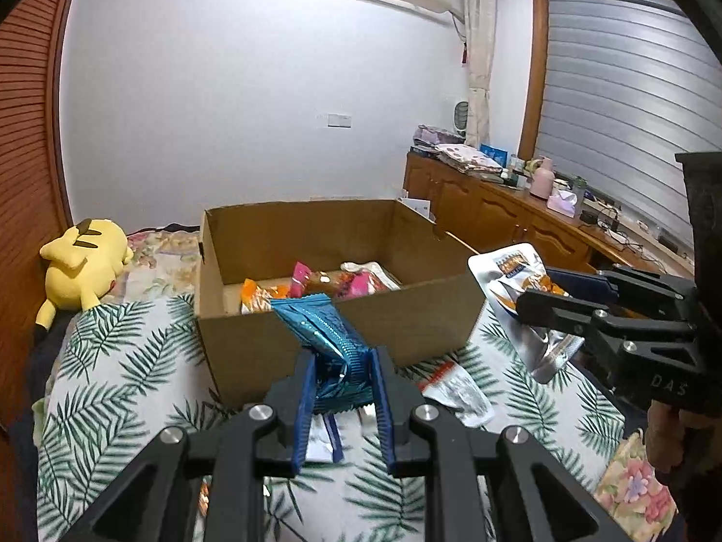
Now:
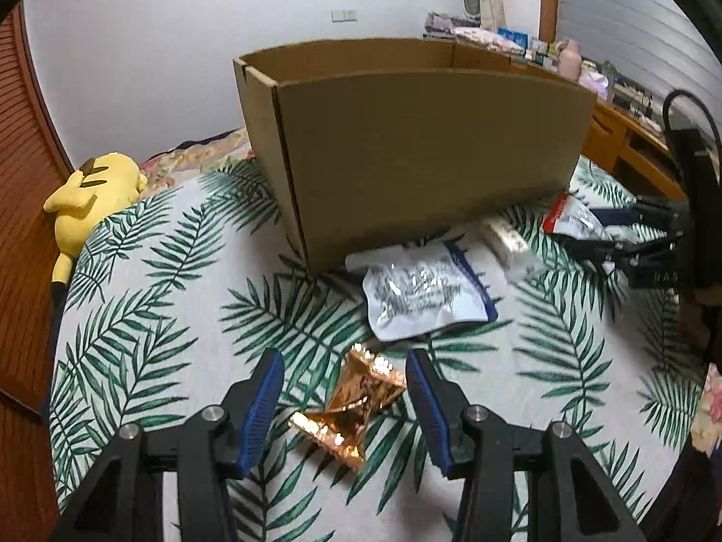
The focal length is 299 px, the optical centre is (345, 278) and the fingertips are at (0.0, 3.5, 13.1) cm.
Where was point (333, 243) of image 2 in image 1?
[239, 392]
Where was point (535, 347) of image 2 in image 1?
[365, 484]
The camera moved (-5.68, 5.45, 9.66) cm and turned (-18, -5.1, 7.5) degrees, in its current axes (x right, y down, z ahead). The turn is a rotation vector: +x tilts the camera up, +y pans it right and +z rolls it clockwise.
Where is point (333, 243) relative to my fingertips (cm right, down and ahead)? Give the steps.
In image 1: (239, 392)
Lens distortion: too large to triangulate
Depth by eye ≈ 17.3 cm
Right of the camera = (x - centre x) * depth / focal length = (333 - 345) * 17.3 / 299 = -0.7 cm
Down from the camera = (y - centre y) * depth / focal length = (243 - 278) * 17.3 / 299 = -2.0 cm
Offset = (right, down, depth) - fingertips = (-0.7, -2.0, 17.3) - (0.0, 3.5, 13.1) = (-0.7, -5.5, 4.2) cm
Between the fingers? no
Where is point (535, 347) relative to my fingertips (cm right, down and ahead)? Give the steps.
In image 1: (365, 484)
Lens distortion: too large to triangulate
Depth by eye ≈ 14.5 cm
Right of the camera ≈ 11.0 cm
Down from the camera ≈ 4.0 cm
Offset = (right, down, depth) - fingertips = (11.0, 4.0, 14.5) - (0.0, 3.5, 13.1) = (11.0, 0.5, 1.4) cm
Between the fingers? no
